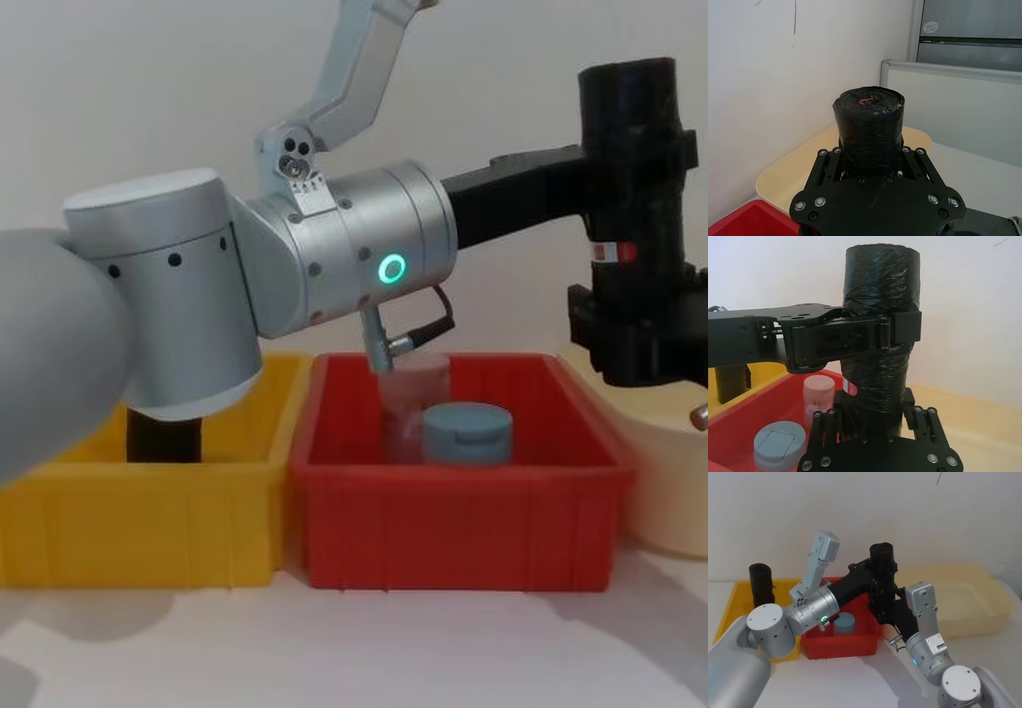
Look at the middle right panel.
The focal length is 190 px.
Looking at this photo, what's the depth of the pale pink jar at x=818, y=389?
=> 299mm.
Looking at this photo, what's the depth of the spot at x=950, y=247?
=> 330mm.
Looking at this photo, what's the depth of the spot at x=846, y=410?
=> 145mm.
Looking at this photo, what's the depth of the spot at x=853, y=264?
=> 115mm.
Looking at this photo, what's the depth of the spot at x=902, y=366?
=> 132mm.
